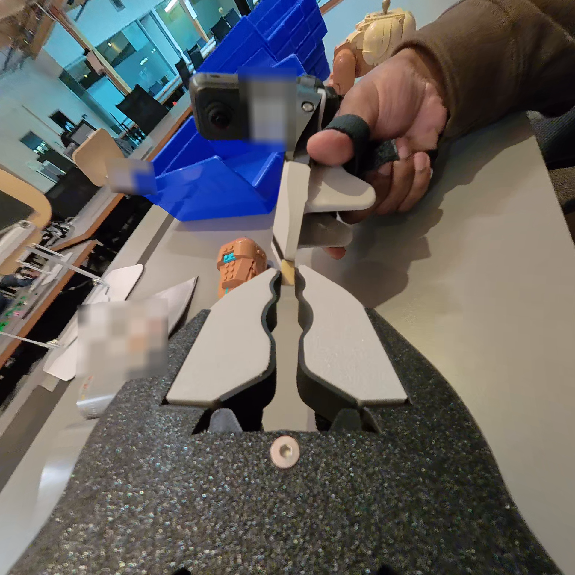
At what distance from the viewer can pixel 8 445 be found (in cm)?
37.2

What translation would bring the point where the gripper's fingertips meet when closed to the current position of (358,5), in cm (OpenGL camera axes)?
(25.4, 99.8, -71.8)

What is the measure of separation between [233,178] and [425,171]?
0.678ft

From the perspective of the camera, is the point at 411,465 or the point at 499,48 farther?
the point at 499,48

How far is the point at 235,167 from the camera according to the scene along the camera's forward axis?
501 millimetres

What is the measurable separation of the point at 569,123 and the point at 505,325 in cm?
30.0

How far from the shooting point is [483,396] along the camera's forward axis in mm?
133

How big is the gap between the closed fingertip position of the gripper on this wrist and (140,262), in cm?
47.5

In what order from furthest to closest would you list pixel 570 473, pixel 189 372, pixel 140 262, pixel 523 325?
pixel 140 262 > pixel 523 325 > pixel 570 473 > pixel 189 372

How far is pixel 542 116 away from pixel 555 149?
0.059 m

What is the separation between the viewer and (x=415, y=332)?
0.550ft

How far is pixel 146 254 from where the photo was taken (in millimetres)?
508

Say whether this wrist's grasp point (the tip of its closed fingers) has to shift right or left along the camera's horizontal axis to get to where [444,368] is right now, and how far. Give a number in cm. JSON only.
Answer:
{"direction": "right", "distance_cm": 9.8}

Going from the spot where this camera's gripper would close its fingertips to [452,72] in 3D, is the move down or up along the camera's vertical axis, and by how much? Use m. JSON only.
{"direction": "up", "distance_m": 0.148}

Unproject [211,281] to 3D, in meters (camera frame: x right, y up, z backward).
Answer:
(-0.104, 0.009, -0.331)

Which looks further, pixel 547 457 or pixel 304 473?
pixel 547 457

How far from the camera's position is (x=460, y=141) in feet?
0.782

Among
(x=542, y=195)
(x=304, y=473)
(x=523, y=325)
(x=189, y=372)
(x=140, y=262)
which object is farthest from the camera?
(x=140, y=262)

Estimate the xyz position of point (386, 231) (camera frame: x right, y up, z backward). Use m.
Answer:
(0.093, 0.052, -0.226)

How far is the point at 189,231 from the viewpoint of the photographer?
46.0 cm

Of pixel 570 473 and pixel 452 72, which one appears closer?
pixel 570 473

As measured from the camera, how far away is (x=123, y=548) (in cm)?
3.8

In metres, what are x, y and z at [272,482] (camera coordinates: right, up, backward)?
(-0.003, -0.037, -0.045)

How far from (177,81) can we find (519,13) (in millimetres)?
6580

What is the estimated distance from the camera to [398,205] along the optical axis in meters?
0.198

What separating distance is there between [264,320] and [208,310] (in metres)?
0.023

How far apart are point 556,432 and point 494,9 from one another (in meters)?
0.273
